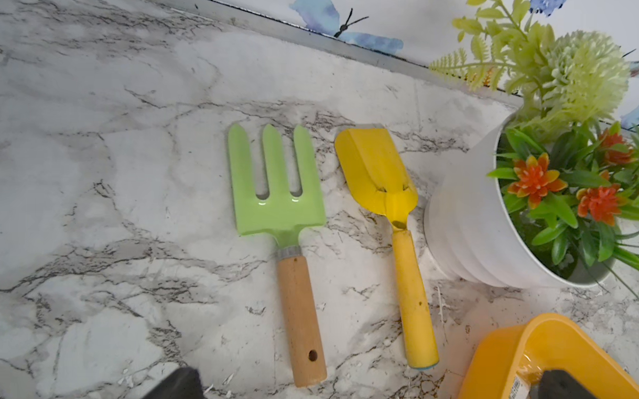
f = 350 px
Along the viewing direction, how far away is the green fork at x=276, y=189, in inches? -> 11.5in
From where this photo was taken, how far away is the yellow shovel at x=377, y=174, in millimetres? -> 301mm
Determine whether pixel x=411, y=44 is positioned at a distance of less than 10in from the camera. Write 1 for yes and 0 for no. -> 0
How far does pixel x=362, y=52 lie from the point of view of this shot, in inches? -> 15.5in
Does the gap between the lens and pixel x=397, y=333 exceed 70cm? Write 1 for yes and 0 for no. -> 0
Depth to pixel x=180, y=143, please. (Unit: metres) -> 0.285m
